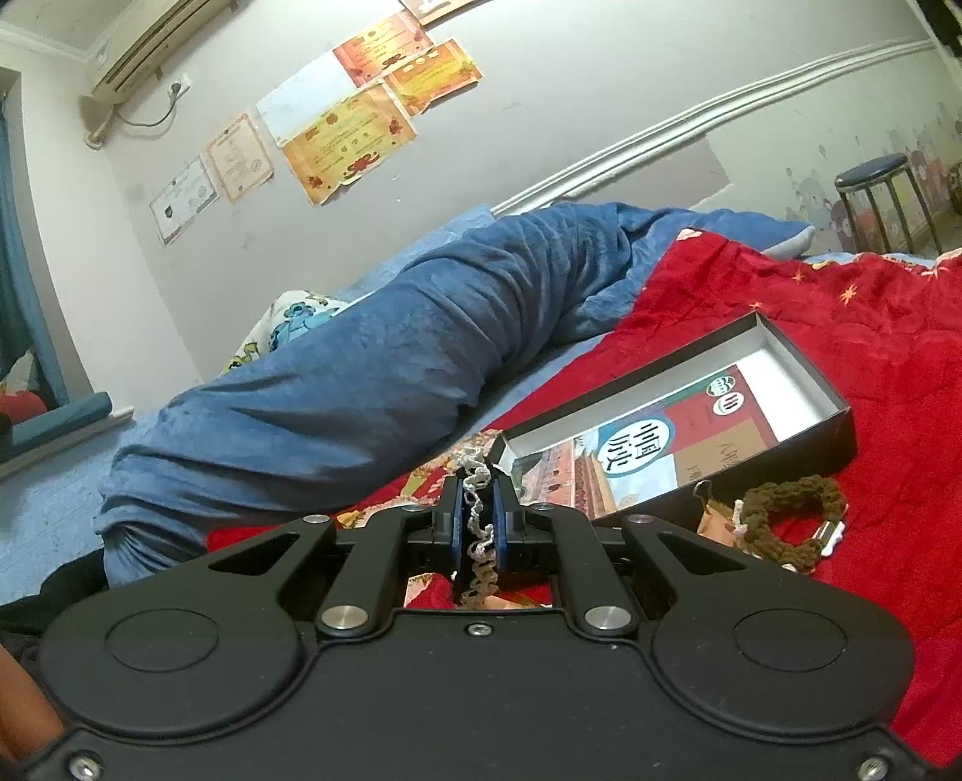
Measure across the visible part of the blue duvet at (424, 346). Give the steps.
Actual span ≈ 26.3 cm
Edge pixels: (388, 283), (463, 413)
Span in the image = √((463 − 388)² + (413 − 283)²) = 150 px
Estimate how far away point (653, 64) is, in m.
1.10
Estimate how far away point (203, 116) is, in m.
1.18
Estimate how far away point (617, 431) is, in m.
0.43
